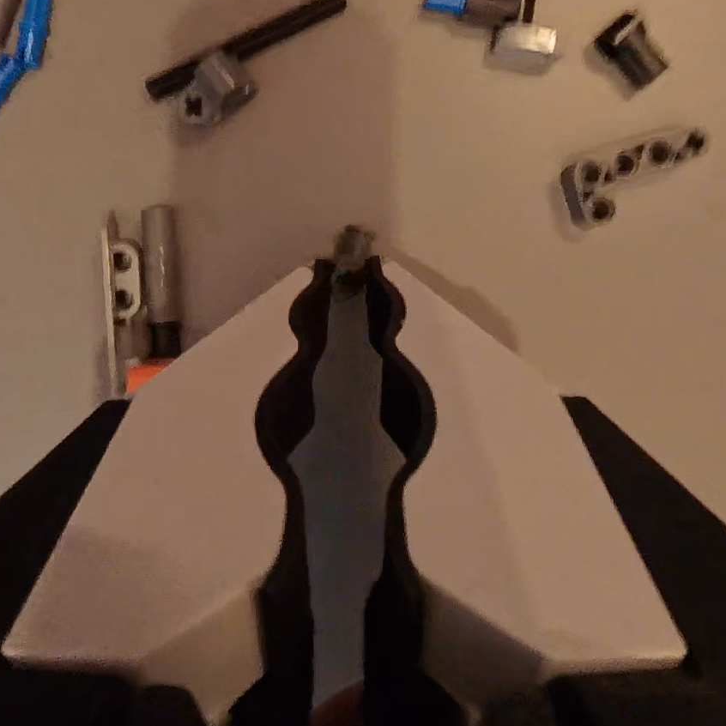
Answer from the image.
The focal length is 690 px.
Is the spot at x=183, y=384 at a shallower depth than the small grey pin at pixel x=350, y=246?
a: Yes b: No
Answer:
a
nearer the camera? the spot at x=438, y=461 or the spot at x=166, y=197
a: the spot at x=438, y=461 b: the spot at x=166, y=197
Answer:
a
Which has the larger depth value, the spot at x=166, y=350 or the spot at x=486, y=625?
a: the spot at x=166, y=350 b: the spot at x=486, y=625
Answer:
a
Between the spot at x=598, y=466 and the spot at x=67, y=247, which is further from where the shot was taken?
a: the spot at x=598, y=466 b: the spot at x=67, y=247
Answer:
b
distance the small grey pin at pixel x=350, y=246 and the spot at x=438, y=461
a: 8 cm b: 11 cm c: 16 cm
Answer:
a
